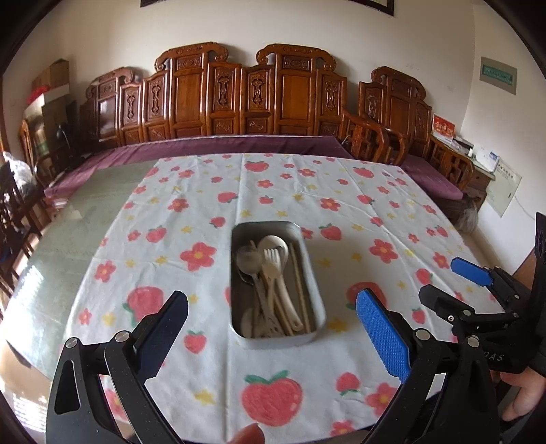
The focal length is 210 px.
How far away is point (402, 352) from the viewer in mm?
61

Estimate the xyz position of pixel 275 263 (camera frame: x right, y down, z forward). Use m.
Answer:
(0.005, 0.051, 0.345)

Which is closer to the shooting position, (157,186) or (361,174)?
(157,186)

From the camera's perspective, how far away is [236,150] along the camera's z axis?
3.385 feet

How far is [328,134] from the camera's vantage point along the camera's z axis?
50.50 inches

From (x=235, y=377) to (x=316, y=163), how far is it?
0.673 meters

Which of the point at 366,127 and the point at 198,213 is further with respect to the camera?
the point at 366,127

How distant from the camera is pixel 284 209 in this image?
495 mm

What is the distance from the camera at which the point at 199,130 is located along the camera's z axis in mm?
1217

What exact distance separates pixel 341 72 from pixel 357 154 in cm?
66.1

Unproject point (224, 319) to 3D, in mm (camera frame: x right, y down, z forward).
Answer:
(-73, 132, 292)

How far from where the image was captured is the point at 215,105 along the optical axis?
3.736 ft

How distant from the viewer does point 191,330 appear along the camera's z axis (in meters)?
0.273

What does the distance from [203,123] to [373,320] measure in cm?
143.0

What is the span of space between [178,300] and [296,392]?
226mm

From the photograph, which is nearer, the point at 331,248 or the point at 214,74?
the point at 331,248

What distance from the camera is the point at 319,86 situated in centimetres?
110.5
